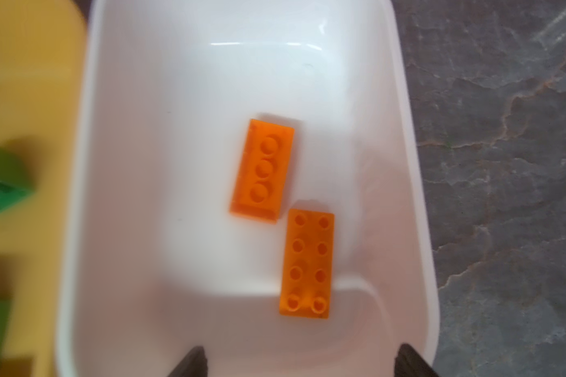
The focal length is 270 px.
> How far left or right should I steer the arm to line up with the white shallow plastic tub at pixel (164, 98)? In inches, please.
left 3.6 inches
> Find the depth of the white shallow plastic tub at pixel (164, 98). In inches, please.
around 7.7 inches
